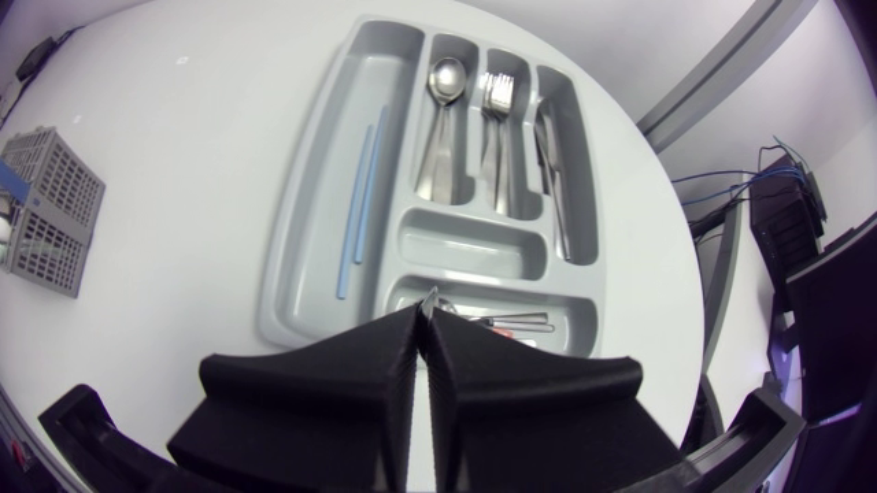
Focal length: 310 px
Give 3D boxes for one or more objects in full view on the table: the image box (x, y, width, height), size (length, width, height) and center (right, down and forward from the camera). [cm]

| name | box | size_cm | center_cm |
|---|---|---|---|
| gray cutlery tray | [259, 16, 347, 341] | [35.4, 29.0, 5.4] | [2.4, -7.8, 28.5] |

